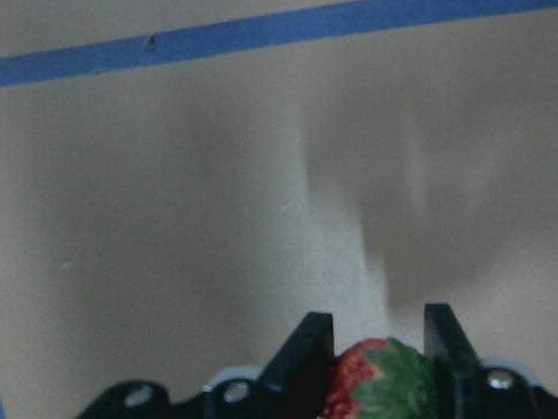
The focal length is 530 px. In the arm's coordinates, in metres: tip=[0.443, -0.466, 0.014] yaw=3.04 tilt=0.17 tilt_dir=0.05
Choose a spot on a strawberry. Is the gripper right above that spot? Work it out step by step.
Strawberry: at (379, 381)
Where the gripper would land: (373, 337)
Offset right in the picture ≈ 0.005 m
Offset up in the picture ≈ 0.008 m (measured parallel to the ground, though from here the point appears below the landing spot)
Picture right, in the arm's axes = (cos(yaw), sin(yaw)) = (cos(3.04), sin(3.04)) = (-0.995, 0.101)
Picture up, in the arm's axes = (-sin(yaw), cos(yaw)) = (-0.101, -0.995)
Move = offset right × picture right + offset up × picture up = 0.005 × (-0.995, 0.101) + 0.008 × (-0.101, -0.995) = (-0.006, -0.007) m
Target = tip + move = (0.443, -0.466) + (-0.006, -0.007) = (0.437, -0.473) m
Length of the move = √((-0.006)² + (-0.007)²) = 0.009 m
Lined up (within 0.02 m)? 0.009 < 0.02, so yes
